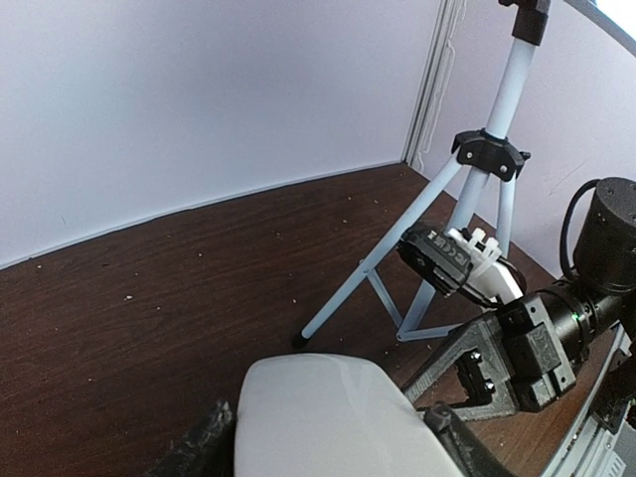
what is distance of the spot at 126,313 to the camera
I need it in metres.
roughly 0.42 metres
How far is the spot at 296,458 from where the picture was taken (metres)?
roughly 0.07 metres
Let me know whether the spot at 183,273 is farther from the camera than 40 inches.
nope
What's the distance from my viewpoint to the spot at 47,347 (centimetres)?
roughly 34 centimetres
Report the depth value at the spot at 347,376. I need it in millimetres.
roughly 104 millimetres
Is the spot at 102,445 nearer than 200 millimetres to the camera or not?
nope
